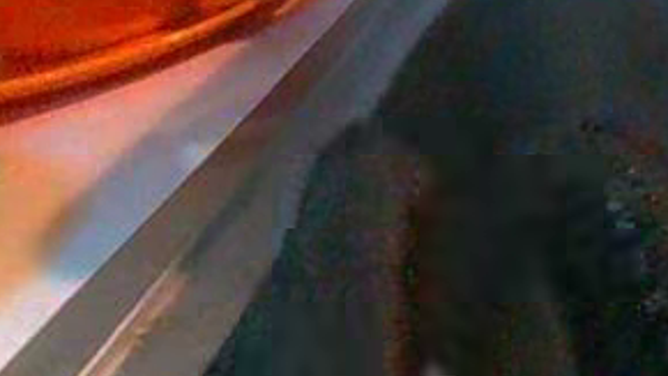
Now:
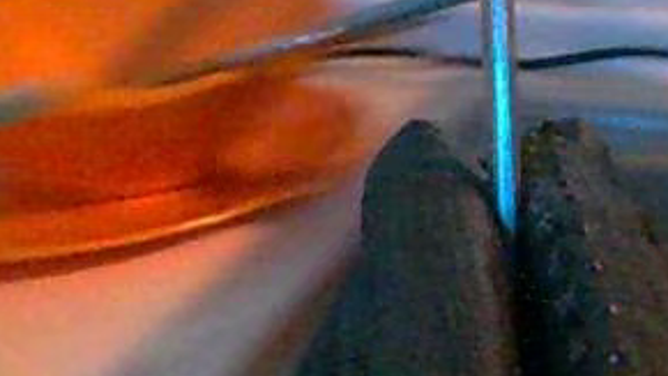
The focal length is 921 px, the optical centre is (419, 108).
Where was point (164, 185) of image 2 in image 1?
[137, 29]
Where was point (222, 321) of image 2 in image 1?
[222, 101]
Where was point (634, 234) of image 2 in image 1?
on the gripper
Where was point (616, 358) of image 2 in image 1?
on the gripper
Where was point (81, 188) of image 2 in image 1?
[62, 35]
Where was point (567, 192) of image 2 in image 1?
on the gripper
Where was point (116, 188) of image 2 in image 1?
[96, 30]
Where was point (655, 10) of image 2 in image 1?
out of view
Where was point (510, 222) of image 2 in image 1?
on the gripper
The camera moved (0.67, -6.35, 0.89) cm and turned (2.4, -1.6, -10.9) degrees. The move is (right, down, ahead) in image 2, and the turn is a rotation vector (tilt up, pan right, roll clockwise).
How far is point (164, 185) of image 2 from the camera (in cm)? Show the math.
Match in image 1: (137, 29)
Lens distortion: small
With the camera's turn undone = (137, 29) rotated by (-2.4, 1.6, 10.9) degrees = (182, 19)
Shift in y = 19 - 185 = -166 px
Pixels from centre = 19 - 108 = -89 px
Depth = (focal length · move down - pixels from centre · move ahead) / shift = (921 · (-6.35) - (-89) · 0.89) / (-166) = (-5848.35 - (-79.21)) / (-166) = -5769.14 / (-166) = 34.8 cm
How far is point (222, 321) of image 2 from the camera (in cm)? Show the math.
Match in image 1: (222, 101)
Lens distortion: small
With the camera's turn undone = (222, 101) rotated by (-2.4, 1.6, 10.9) degrees = (250, 105)
Shift in y = 105 - 321 = -216 px
Pixels from centre = 105 - 108 = -3 px
Depth = (focal length · move down - pixels from centre · move ahead) / shift = (921 · (-6.35) - (-3) · 0.89) / (-216) = (-5848.35 - (-2.67)) / (-216) = -5845.68 / (-216) = 27.1 cm
